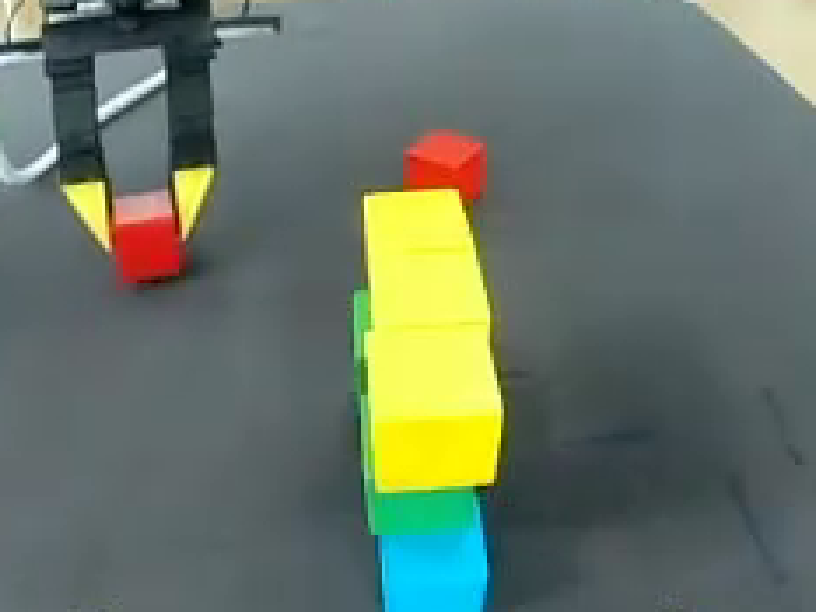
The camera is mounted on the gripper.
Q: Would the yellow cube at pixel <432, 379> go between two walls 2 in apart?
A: Yes.
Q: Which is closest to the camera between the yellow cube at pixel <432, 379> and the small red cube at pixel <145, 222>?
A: The yellow cube.
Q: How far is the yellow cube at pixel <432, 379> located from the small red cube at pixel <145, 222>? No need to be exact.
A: Approximately 20 cm.
